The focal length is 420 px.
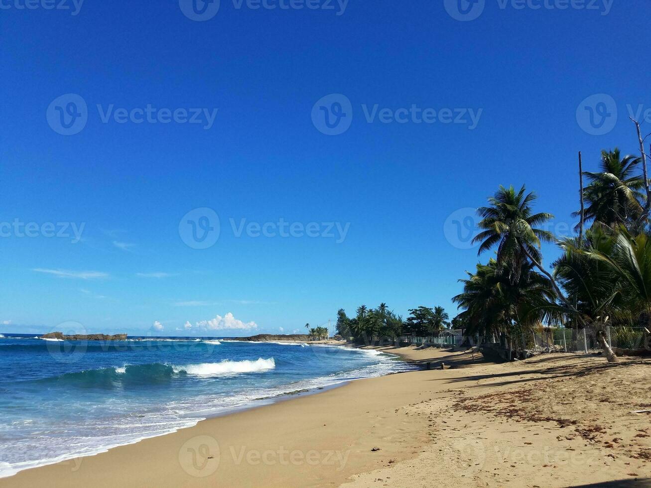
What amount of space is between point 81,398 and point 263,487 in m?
14.9

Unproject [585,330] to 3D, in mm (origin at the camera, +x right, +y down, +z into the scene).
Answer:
(12680, 4223, 20594)

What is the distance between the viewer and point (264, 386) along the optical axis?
23.0 meters

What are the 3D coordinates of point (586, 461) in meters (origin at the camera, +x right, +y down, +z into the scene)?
(3.50, 2.91, 5.64)

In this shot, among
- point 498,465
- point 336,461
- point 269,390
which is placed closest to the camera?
point 498,465

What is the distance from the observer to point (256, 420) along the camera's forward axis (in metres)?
12.6

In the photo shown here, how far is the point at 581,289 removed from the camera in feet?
51.1

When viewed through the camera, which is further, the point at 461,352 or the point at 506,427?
the point at 461,352

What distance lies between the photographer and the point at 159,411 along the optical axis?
48.1 feet

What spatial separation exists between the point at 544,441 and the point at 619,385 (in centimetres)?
457

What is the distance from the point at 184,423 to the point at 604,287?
14.7 metres

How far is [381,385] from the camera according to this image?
20297mm

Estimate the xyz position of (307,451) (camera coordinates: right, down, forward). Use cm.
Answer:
(-36, 415, 844)

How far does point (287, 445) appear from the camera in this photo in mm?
9086

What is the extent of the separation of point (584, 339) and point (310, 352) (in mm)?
57232

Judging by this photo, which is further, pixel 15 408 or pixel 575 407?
pixel 15 408

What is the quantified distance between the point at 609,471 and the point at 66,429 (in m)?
12.5

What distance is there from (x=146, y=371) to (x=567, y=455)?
29.6 metres

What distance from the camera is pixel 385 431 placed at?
9.39 metres

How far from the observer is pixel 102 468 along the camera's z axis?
790 cm

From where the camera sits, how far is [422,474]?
6043 millimetres

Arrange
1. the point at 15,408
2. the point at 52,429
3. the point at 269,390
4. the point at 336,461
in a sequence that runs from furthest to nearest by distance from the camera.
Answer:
the point at 269,390, the point at 15,408, the point at 52,429, the point at 336,461

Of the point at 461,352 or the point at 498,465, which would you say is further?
the point at 461,352
